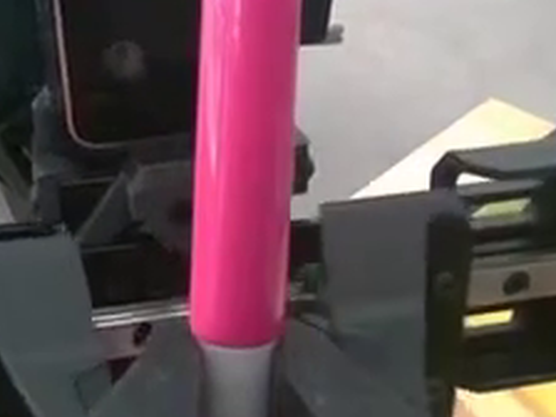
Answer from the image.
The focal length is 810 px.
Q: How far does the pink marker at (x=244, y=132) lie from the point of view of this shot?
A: About 0.09 m
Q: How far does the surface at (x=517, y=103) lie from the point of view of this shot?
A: About 2.37 m
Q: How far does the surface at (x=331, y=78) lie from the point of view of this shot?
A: About 2.85 m
